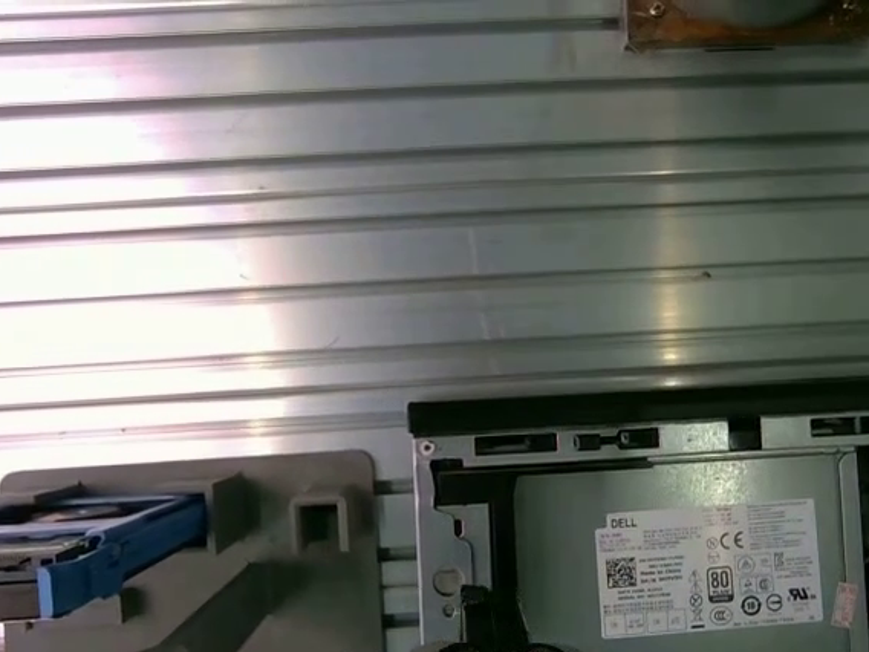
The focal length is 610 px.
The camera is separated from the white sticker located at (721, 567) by 0.206 metres.
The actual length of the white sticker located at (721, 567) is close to 0.076 metres.
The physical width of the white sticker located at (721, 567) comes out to 0.042 metres.
